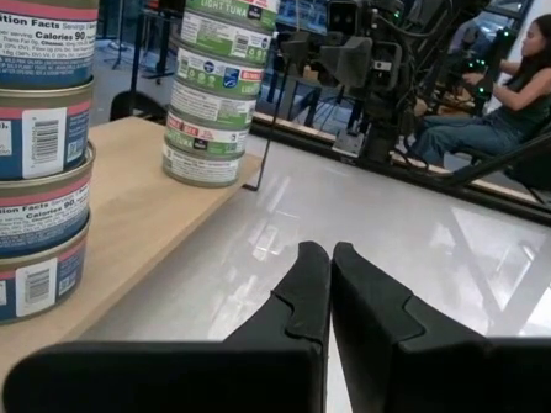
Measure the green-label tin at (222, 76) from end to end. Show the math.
Real span ≈ 8.0 cm
Opposite edges: (178, 65), (259, 86)
Span in pixels = √((259 - 178)² + (86 - 65)²) = 84 px
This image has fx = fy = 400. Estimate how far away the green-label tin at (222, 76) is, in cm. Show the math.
Distance from the camera = focal length × real span / span in pixels = 400 × 8.0 / 84 = 38.1 cm
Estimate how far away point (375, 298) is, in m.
0.072
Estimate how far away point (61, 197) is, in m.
0.210
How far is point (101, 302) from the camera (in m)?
0.243
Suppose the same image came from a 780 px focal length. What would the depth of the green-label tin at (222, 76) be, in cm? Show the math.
Distance from the camera = focal length × real span / span in pixels = 780 × 8.0 / 84 = 74.3 cm
